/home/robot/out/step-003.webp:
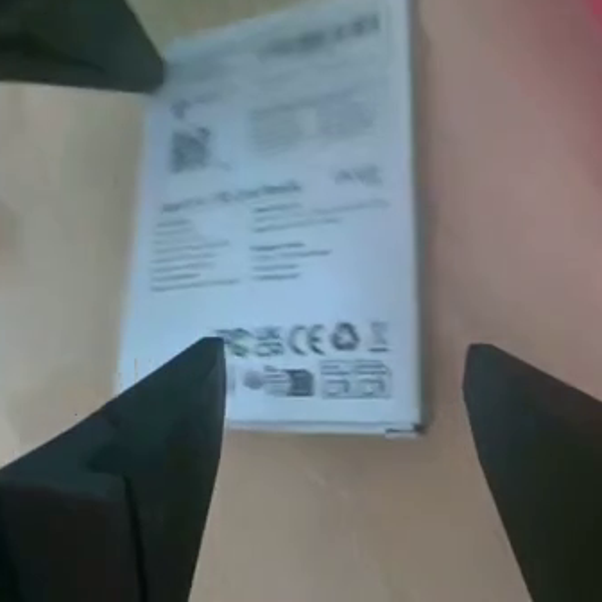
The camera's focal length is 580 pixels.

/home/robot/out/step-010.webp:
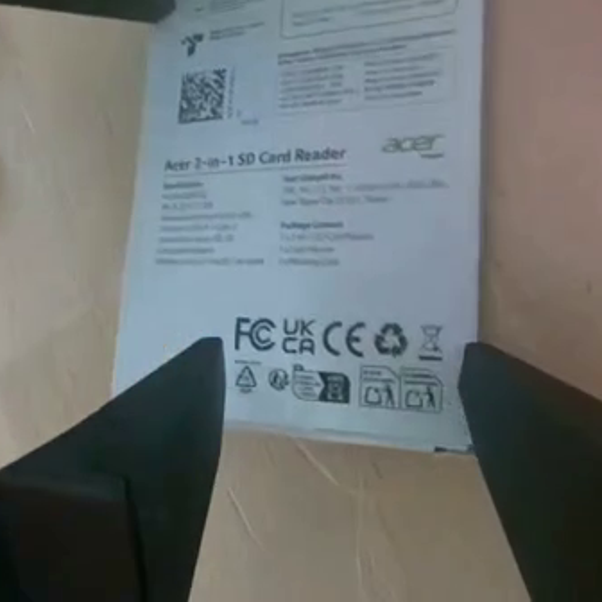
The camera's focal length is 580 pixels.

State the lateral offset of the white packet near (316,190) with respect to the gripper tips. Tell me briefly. My estimate is 0.008 m to the left.
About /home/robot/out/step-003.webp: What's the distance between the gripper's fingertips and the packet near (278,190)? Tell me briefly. Approximately 0.062 m.
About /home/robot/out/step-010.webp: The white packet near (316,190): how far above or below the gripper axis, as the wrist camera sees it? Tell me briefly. Just 0.029 m up.
